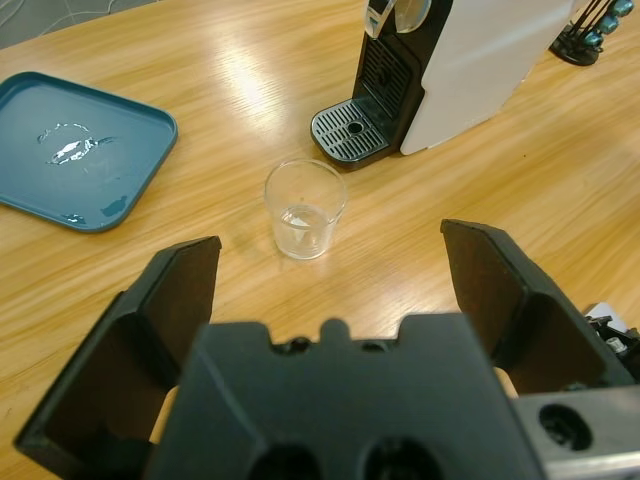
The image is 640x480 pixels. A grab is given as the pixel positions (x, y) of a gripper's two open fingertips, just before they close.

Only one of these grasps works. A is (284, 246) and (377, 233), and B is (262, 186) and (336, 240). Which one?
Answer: B

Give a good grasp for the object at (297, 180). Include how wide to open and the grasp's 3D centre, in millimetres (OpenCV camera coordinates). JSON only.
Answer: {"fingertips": [[257, 201], [351, 211]], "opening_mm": 90, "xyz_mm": [-21, -51, 284]}

